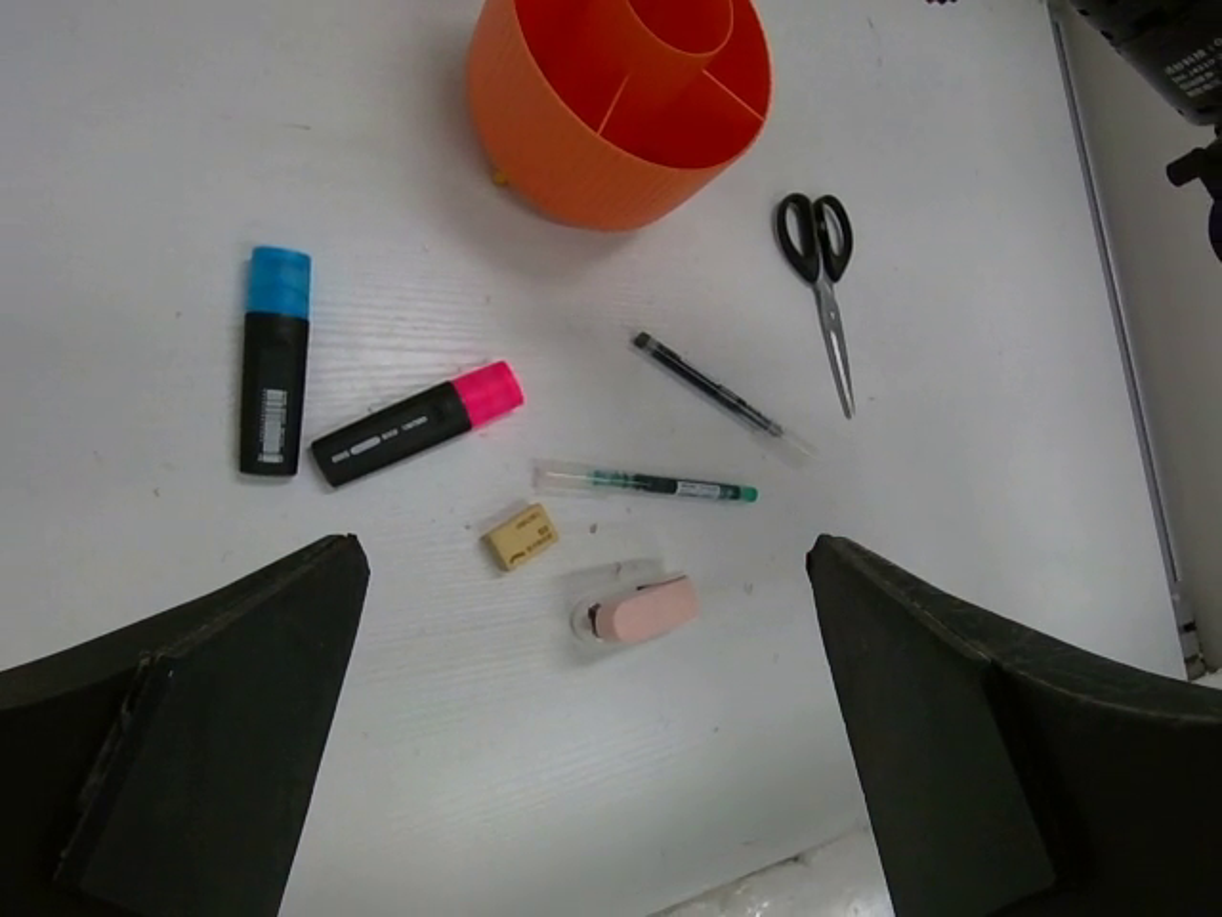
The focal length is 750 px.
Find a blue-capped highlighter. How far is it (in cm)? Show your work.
Position in the image: (277, 297)
Endpoints: (269, 475), (280, 248)
Size in pixels = √((280 − 269)² + (475 − 248)²) = 227 px
Physical size ≈ 10.4 cm
Depth = focal length × physical size ÷ size in pixels = 750 × 10.4 ÷ 227 = 34.4 cm
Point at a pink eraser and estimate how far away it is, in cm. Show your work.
Position in the image: (652, 612)
Endpoints: (637, 593), (655, 637)
Size in pixels = √((655 − 637)² + (637 − 593)²) = 48 px
Physical size ≈ 2.4 cm
Depth = focal length × physical size ÷ size in pixels = 750 × 2.4 ÷ 48 = 37.5 cm
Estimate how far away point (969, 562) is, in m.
0.547
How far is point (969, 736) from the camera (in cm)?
8.6
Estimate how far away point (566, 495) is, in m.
0.404
